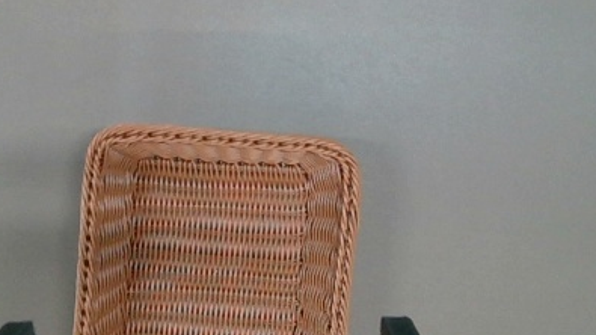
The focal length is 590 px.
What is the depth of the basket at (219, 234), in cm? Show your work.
Real size ~ 24.2 cm
Edge pixels: (77, 298), (346, 316)
Size in the image = sqrt((346 - 77)**2 + (316 - 298)**2) = 270 px
Depth = focal length * real size / size in the image = 590 * 24.2 / 270 = 52.9 cm
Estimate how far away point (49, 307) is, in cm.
57.8
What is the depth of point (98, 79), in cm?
57.1
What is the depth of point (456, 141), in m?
0.579
